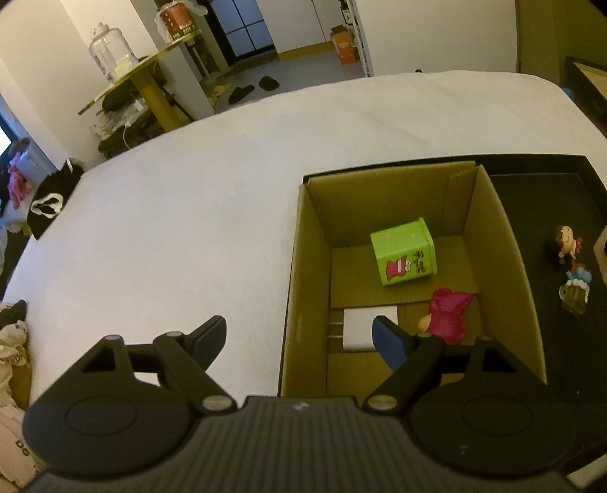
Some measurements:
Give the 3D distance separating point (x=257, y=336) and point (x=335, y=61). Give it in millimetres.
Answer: Somewhere around 2257 mm.
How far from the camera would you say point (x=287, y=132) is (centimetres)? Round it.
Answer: Approximately 48 cm.
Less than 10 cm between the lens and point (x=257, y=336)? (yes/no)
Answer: no
